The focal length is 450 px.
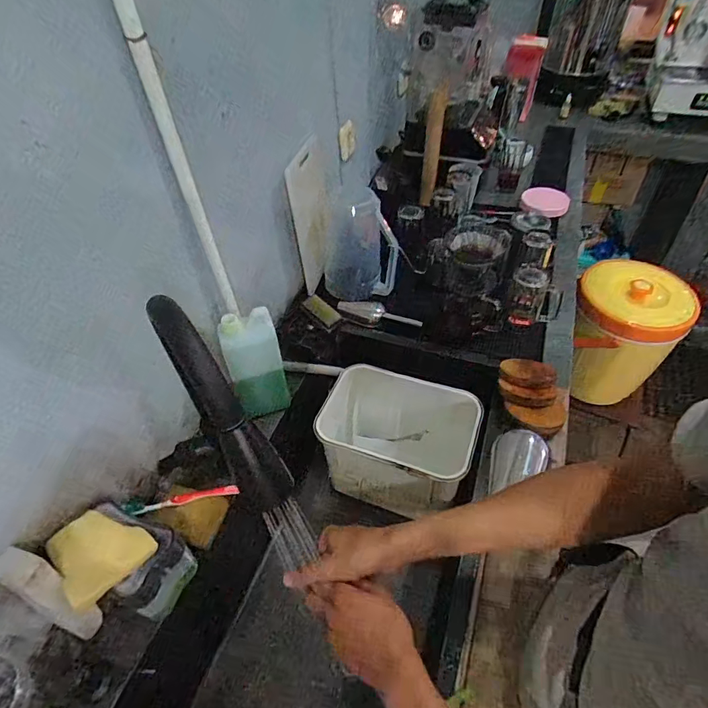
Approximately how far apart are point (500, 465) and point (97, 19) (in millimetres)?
754

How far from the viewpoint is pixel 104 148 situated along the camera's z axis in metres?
0.488

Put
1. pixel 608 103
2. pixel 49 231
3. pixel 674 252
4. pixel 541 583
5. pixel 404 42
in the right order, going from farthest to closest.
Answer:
1. pixel 674 252
2. pixel 608 103
3. pixel 404 42
4. pixel 541 583
5. pixel 49 231

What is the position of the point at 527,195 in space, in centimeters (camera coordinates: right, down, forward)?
(47.3, -43.3, 121.4)

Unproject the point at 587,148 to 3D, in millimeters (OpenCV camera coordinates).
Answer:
(847, -745, 1617)

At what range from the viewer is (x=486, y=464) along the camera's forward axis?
70.4cm

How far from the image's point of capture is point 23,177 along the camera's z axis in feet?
1.369

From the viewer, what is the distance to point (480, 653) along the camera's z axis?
54.5cm

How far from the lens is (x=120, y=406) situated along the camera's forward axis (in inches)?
23.36

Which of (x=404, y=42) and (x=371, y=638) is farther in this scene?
(x=404, y=42)

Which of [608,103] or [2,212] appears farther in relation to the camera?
[608,103]

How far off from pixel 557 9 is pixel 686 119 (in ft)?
3.610

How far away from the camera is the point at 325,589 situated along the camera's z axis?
0.520 m

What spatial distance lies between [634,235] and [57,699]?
220.7 cm

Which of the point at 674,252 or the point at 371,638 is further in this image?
the point at 674,252

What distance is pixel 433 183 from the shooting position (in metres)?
1.288

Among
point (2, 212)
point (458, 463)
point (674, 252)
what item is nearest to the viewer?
point (2, 212)

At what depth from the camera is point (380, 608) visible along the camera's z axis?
49.2cm

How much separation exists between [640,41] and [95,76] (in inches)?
77.51

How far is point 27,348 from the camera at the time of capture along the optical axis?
455mm

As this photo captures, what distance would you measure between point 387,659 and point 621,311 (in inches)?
41.92

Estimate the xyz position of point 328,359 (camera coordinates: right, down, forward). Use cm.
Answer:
(-5.3, 1.2, 91.1)

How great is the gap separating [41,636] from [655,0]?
2.408 meters
